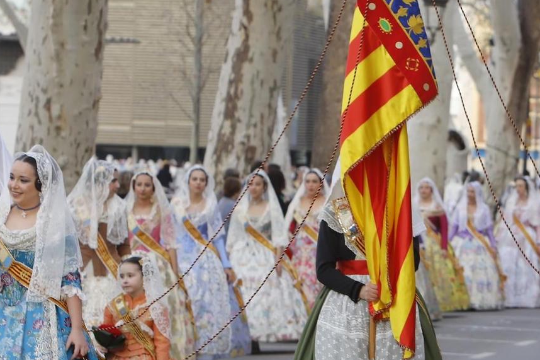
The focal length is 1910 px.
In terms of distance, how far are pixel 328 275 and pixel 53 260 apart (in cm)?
133

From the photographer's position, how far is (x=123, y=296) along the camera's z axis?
36.7 ft

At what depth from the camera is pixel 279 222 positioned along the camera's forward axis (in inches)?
715

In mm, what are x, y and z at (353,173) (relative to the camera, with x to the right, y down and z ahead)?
(409, -34, 9351)

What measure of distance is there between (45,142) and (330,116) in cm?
739

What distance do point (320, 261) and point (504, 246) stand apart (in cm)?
1752

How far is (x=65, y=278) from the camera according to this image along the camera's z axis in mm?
8926

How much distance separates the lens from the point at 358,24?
9628 millimetres

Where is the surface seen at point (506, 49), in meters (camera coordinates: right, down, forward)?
(4.38, -2.42, 35.21)

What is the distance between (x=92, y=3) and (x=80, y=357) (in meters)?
10.2

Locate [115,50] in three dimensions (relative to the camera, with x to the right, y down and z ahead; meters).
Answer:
(-5.41, -4.53, 67.35)

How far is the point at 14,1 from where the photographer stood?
5660cm

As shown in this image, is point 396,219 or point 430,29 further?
point 430,29

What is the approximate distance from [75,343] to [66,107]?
1013cm

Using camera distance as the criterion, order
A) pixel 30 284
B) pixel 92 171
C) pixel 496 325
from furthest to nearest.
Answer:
pixel 496 325, pixel 92 171, pixel 30 284

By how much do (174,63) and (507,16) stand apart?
105ft

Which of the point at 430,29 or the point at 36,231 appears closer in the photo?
the point at 36,231

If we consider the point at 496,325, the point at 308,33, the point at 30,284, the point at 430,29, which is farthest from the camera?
the point at 308,33

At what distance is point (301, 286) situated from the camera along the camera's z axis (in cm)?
1838

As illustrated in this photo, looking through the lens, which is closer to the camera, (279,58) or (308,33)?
(279,58)

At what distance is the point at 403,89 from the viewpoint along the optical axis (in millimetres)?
9497

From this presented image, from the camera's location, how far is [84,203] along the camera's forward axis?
13.1m

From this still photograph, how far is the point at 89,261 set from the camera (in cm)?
1269
